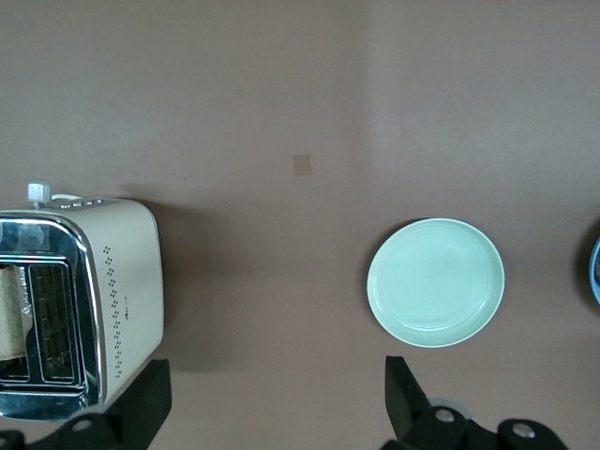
Question: Please tell me the depth of the point at (421, 33) as seen from the camera. Use centimeters. Reply in plain English.
Answer: Roughly 49.2 cm from the viewpoint.

Question: How far is the point at (491, 249) from where the picture was taken? Use centimeters. Reply in plain English.
Answer: 52.0 cm or so.

Question: Is the point at (99, 356) nearer the camera than the point at (217, 40) is? Write 1 for yes and 0 for no.
Answer: 1

Question: How far away from the viewer does the point at (427, 22) sit? Use centimeters. Reply in plain English.
Answer: I'd say 49.0 cm.

Question: How far do you reckon the point at (217, 40) is from the point at (427, 22)? Use centimeters. Reply in plain English.
Answer: Roughly 29.0 cm in a straight line.

Question: How distant is the point at (421, 33) from the point at (99, 356)? Use centimeters. Reply in plain English.
Answer: roughly 57.4 cm

Question: Does the point at (257, 372) appear closer to the camera than the point at (479, 52) in this picture? Write 1 for yes and 0 for no.
Answer: 0

